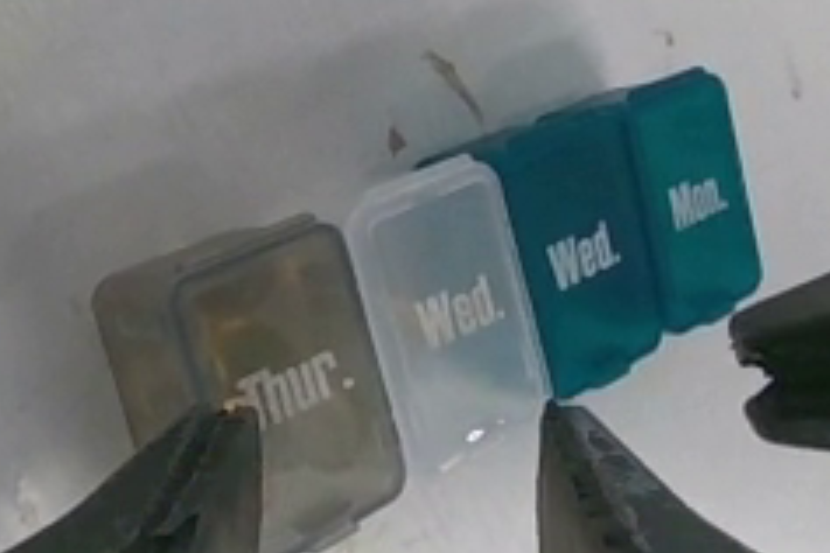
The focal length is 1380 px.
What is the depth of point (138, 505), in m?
0.109
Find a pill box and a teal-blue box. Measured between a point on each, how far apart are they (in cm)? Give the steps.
Pill box: at (246, 316), depth ≈ 16.4 cm
Teal-blue box: at (569, 166), depth ≈ 20.2 cm
Offset in the image plane ≈ 4.8 cm
Depth offset = 20.2 - 16.4 = 3.8 cm
Distance = √(offset in the image plane² + depth offset²) = √(4.8² + 3.8²) = 6.1 cm
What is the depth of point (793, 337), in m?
0.142
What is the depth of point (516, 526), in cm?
22.7
